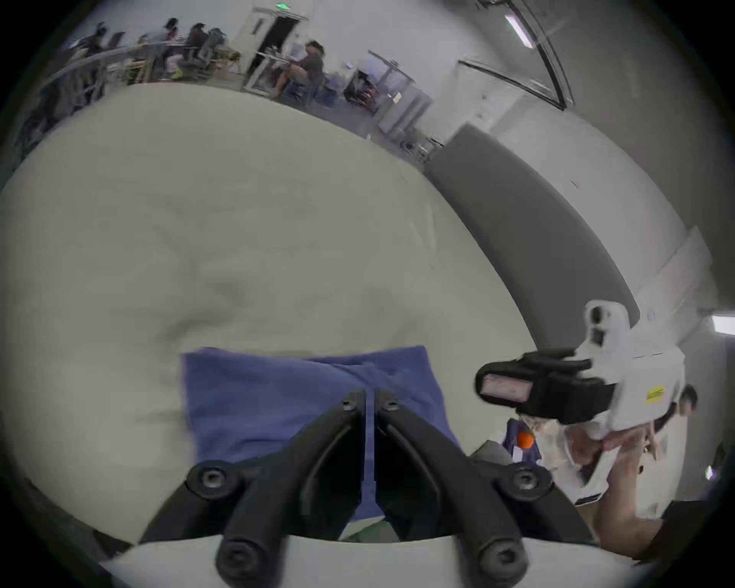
the spot at (x=493, y=268) depth estimate = 947 millimetres
viewer distance to the spot at (x=315, y=216) = 396 millimetres
spatial distance the spot at (x=446, y=319) to the spot at (x=481, y=210) = 881 millimetres
the spot at (x=249, y=151) camera depth = 398 millimetres
viewer distance to the spot at (x=446, y=319) = 452 millimetres
lens-to-spot at (x=481, y=210) distance = 1021 millimetres
point-to-point distance the spot at (x=249, y=151)–the spot at (x=329, y=350) = 497 millimetres
the spot at (x=329, y=350) depth estimate = 260 millimetres
